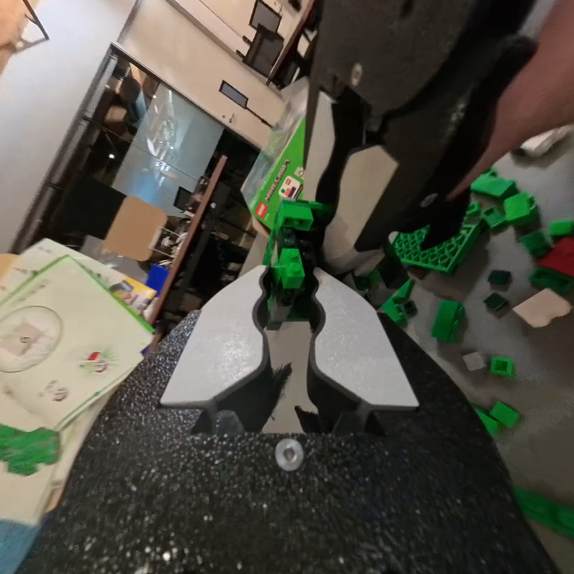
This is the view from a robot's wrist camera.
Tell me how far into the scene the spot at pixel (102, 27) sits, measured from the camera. 2.86 m, roughly.
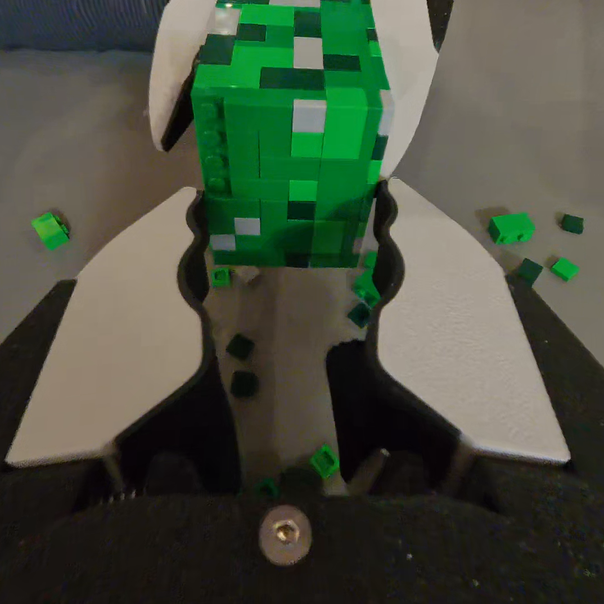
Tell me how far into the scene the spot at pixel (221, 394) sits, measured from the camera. 0.17 m, roughly.
